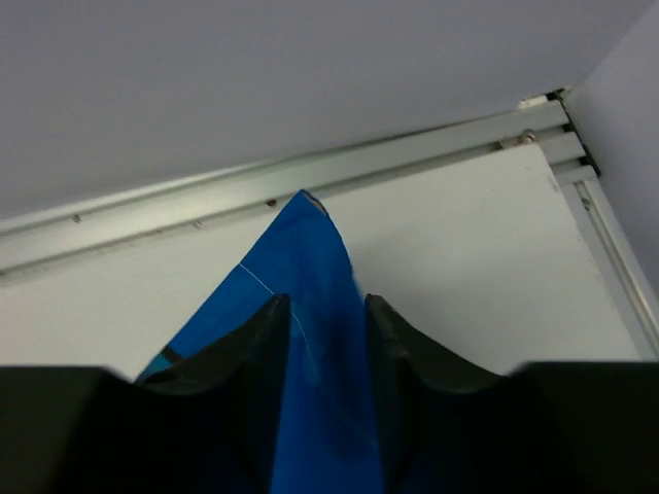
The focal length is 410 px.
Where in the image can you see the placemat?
(310, 248)

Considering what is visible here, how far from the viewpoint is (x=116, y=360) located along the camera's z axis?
0.25m

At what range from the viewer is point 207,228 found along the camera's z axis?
27.5 centimetres

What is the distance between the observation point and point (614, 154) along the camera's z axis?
291 millimetres

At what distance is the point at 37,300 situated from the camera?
26.2cm

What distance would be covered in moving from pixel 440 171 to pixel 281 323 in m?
0.20

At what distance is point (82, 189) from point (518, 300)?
0.29 meters

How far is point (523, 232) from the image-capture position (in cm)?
27.2

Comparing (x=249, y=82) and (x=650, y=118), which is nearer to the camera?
(x=249, y=82)

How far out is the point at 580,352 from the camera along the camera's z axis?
250 mm

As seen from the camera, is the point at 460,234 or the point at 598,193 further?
the point at 598,193

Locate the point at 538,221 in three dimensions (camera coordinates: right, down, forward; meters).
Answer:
(0.144, -0.016, 0.273)

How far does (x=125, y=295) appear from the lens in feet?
0.86

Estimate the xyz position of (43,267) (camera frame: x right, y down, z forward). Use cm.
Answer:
(-19.0, 1.4, 27.0)

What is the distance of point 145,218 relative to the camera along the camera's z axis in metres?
0.28

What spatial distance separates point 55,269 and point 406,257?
0.23 m

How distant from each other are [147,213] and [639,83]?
1.100ft
